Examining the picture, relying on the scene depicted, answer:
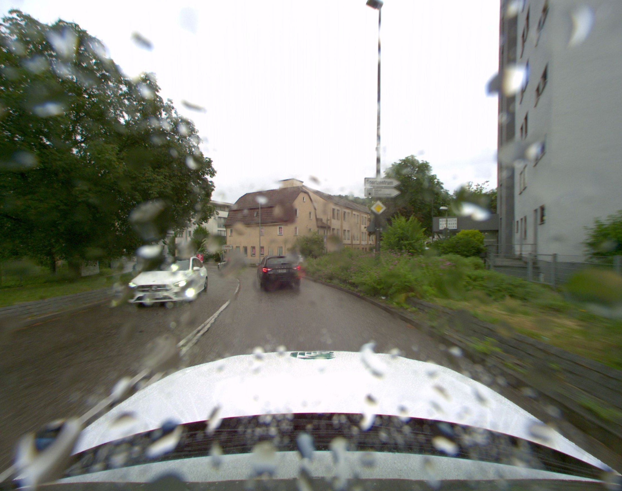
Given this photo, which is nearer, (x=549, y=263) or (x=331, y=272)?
(x=549, y=263)

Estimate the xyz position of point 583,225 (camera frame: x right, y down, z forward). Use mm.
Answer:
(9470, -669, 9491)

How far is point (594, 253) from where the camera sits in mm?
8155

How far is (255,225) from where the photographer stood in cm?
4187

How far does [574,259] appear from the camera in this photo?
31.5ft

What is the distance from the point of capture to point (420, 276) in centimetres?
686

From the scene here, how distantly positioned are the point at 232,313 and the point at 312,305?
2.13 metres

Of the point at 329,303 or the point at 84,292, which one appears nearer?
the point at 329,303

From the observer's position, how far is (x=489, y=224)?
24.8 meters

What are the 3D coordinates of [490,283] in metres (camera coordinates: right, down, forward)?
(4.38, 0.93, 6.61)

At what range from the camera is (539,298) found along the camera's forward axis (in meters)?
5.35

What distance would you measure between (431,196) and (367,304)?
122 feet

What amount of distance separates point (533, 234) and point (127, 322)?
16.9 m

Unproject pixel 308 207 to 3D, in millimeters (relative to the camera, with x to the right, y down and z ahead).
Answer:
(-399, -6021, 43500)

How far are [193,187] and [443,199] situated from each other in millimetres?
36849

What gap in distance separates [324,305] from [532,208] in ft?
40.8

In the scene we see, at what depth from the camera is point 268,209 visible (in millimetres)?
41774

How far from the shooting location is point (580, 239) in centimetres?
952

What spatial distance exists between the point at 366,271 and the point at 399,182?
3773mm

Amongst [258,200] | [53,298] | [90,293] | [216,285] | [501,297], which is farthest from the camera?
[258,200]

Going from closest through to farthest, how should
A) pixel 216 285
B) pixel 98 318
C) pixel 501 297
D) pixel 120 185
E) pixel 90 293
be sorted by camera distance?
1. pixel 501 297
2. pixel 98 318
3. pixel 90 293
4. pixel 120 185
5. pixel 216 285

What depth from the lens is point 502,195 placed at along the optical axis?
75.2ft

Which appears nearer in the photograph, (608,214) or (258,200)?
(608,214)
